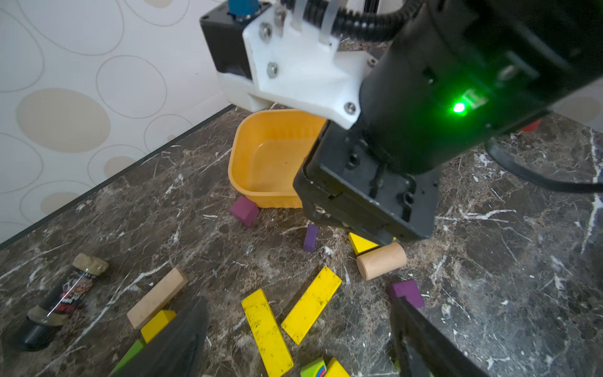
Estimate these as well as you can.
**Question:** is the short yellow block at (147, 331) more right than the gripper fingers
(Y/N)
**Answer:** N

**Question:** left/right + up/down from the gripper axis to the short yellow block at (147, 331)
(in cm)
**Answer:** left 18.2 centimetres, then down 17.2 centimetres

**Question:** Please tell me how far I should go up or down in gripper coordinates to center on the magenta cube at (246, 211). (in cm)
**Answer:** down 9.0 centimetres

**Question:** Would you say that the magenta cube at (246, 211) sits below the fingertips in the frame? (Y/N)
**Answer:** N

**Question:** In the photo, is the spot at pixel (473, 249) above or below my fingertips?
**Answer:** above

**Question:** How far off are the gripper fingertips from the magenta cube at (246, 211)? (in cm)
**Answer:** approximately 24.4 centimetres

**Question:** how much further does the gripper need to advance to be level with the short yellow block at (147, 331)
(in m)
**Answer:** approximately 0.091 metres

